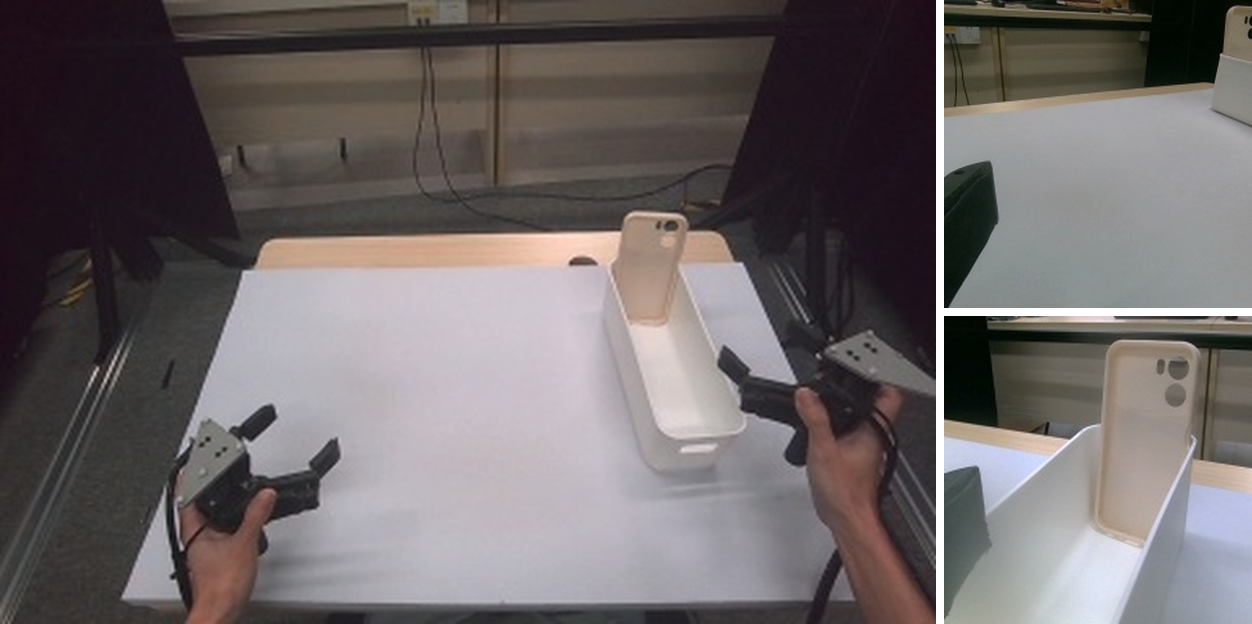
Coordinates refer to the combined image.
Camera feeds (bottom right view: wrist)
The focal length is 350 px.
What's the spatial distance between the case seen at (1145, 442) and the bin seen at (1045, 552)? I'd say 4.7 inches.
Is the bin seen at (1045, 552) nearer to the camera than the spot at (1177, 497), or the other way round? The spot at (1177, 497), it seems.
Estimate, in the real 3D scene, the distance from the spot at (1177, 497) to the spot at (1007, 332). Roughly 49.8 inches.
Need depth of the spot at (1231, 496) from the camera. 14.3 inches.
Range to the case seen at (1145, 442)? Its depth is about 11.4 inches.
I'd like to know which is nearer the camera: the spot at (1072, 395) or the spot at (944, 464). The spot at (944, 464) is the nearer one.
